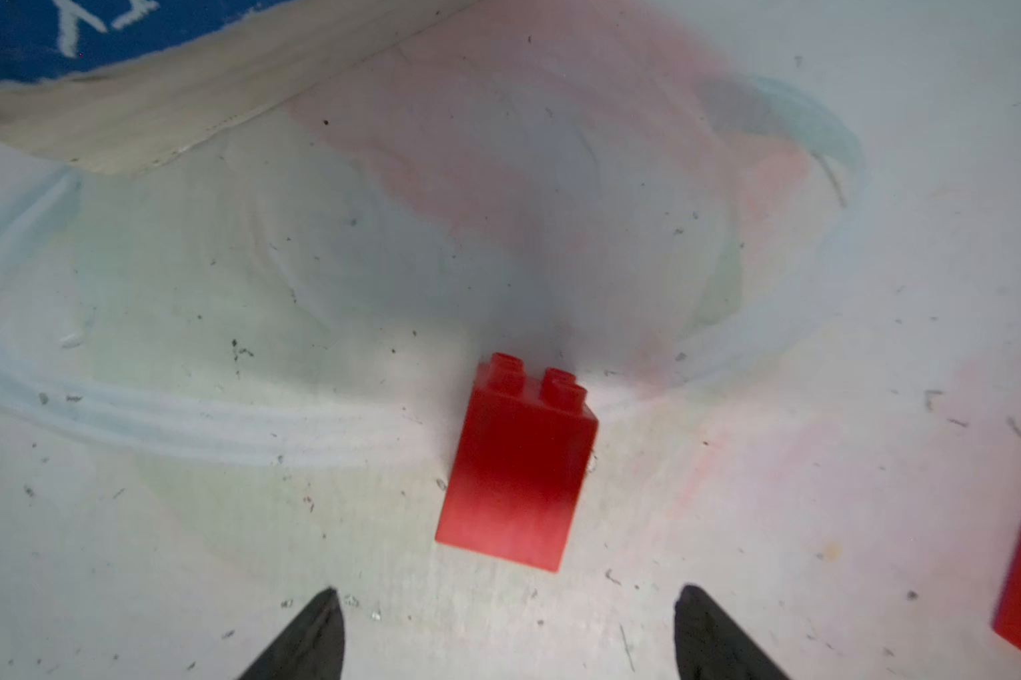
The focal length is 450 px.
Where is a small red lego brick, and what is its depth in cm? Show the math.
Location: (517, 472)
Edge pixels: (458, 445), (584, 478)
Apparent span = √((584 − 458)² + (478 − 445)²) = 130 px
True span ≈ 3.2 cm
Depth = focal length × true span ÷ apparent span = 450 × 3.2 ÷ 130 = 11.1 cm
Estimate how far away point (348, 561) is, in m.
0.15
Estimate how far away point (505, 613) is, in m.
0.15
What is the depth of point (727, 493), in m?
0.14
